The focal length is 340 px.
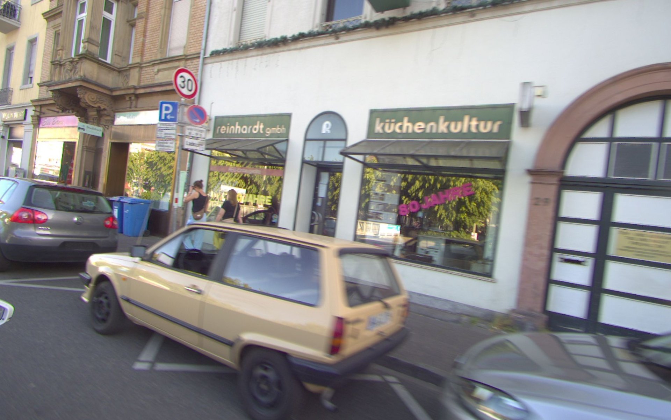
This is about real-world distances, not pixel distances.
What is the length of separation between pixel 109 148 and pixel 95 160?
192 cm

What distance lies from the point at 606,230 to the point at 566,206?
2.03 ft

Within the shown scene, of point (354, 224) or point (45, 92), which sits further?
point (45, 92)

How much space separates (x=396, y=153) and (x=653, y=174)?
12.1 feet

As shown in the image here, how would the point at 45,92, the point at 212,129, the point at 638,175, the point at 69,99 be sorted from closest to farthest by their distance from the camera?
the point at 638,175
the point at 212,129
the point at 69,99
the point at 45,92

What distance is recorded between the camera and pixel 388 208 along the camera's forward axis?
7224 mm

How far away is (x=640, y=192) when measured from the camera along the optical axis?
5016mm

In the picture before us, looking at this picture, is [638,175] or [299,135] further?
[299,135]

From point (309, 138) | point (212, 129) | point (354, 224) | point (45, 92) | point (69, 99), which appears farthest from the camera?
point (45, 92)

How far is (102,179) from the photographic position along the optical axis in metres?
12.2

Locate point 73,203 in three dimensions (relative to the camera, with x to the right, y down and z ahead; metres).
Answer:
(-5.44, -0.31, 7.12)

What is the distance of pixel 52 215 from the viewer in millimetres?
5485

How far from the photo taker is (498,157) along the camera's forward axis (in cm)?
497

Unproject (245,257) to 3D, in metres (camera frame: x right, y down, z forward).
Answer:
(-1.20, 0.48, 4.52)

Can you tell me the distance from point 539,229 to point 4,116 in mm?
23949

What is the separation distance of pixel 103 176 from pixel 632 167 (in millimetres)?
14540

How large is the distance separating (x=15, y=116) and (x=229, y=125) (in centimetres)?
1505

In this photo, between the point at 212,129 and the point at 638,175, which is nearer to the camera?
the point at 638,175

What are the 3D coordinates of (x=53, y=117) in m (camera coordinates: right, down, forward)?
(-12.05, -4.16, 14.64)

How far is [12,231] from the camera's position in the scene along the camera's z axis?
17.0 ft

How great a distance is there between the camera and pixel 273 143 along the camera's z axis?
25.4 feet

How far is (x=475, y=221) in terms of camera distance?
1124 centimetres

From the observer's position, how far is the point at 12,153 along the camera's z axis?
18.3 metres
